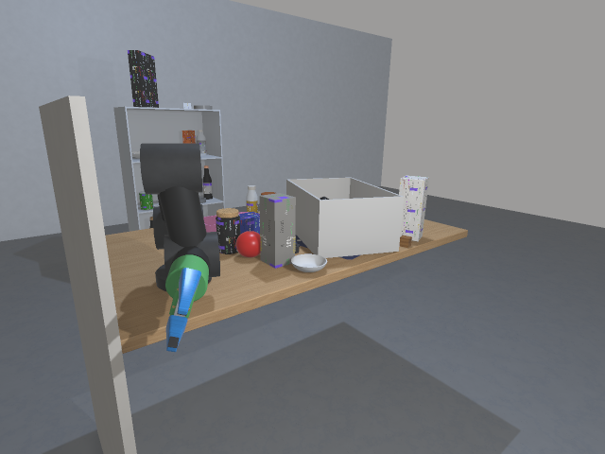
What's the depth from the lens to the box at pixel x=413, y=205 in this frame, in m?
1.168 m
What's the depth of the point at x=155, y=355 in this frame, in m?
1.816 m
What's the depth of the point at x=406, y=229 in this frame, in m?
1.198 m
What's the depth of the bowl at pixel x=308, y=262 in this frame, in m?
0.988 m
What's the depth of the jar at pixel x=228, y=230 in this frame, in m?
1.031 m
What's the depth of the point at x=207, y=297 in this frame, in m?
0.798 m
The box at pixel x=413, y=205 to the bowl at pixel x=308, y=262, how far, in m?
0.423 m
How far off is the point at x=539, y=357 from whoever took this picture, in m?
1.841 m
